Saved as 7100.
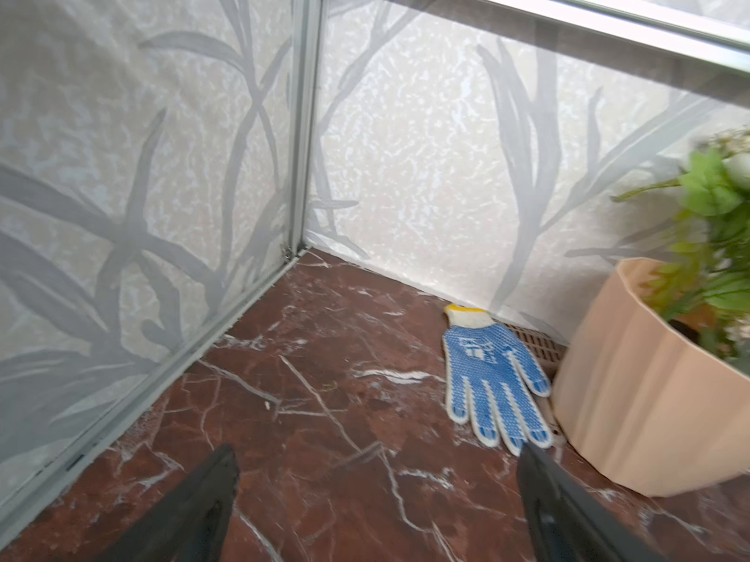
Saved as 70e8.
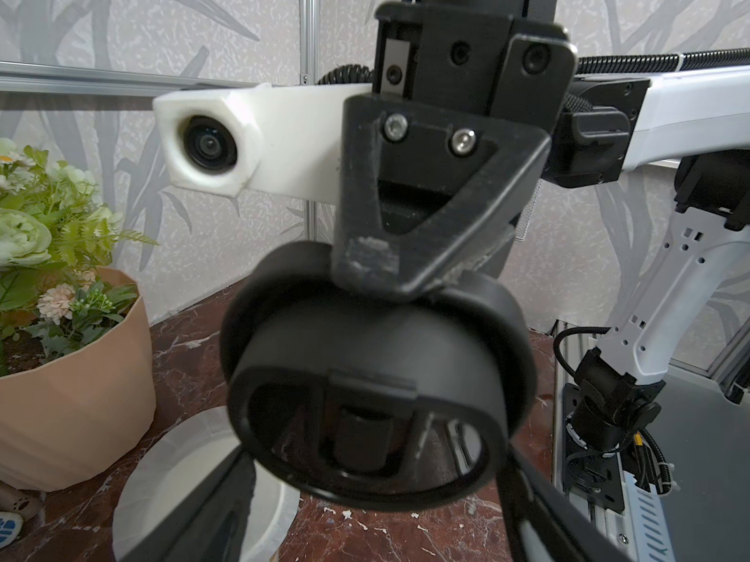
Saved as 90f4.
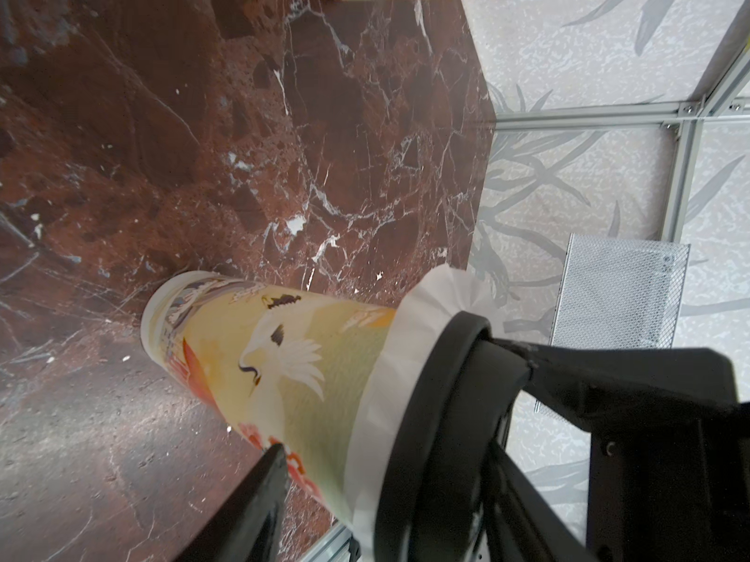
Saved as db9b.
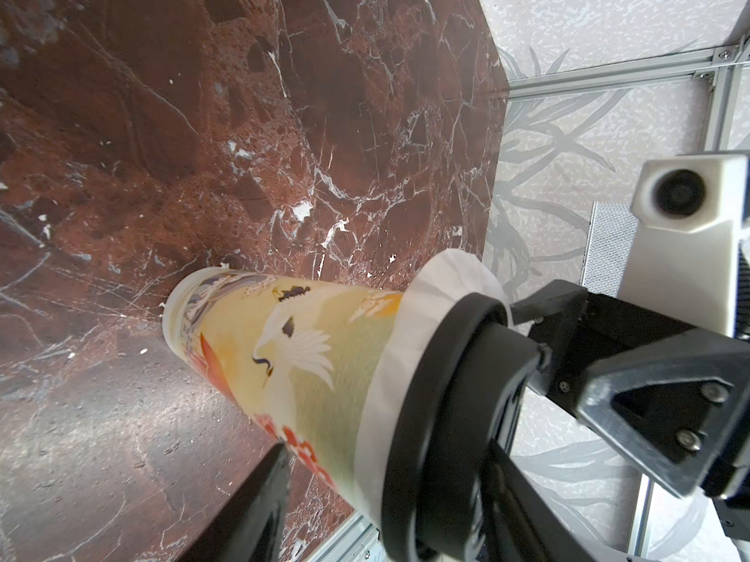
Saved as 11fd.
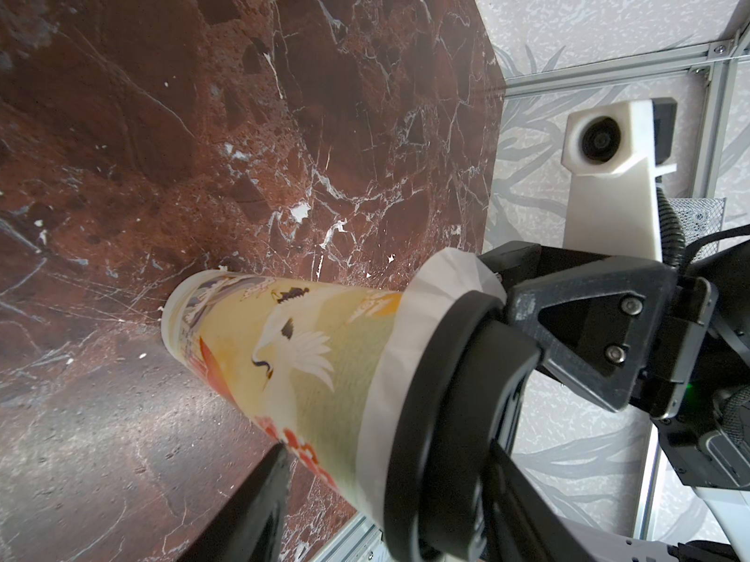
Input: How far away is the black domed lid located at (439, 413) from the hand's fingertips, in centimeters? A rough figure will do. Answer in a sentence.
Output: Distance is 3 centimeters.
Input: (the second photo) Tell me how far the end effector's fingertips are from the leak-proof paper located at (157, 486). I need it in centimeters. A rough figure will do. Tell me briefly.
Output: approx 22 centimeters
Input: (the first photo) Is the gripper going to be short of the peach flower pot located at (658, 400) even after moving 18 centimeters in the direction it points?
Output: no
